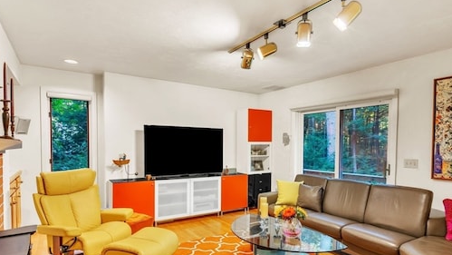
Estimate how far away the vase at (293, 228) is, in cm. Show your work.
Opposite edges: (292, 218), (292, 238)
Actual size ≈ 20.7 cm
Apparent size = 238 − 218 = 20 px
Focal length ≈ 260 px
Depth = focal length × actual size ÷ apparent size = 260 × 20.7 ÷ 20 = 269.1 cm
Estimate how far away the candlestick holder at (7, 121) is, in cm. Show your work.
Opposite edges: (6, 99), (7, 138)
Actual size ≈ 28.0 cm
Apparent size = √((7 − 6)² + (138 − 99)²) = 39 px
Depth = focal length × actual size ÷ apparent size = 260 × 28.0 ÷ 39 = 186.7 cm
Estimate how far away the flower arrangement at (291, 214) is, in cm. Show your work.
Opposite edges: (276, 214), (306, 214)
Actual size ≈ 32.0 cm
Apparent size = 306 − 276 = 30 px
Depth = focal length × actual size ÷ apparent size = 260 × 32.0 ÷ 30 = 277.3 cm
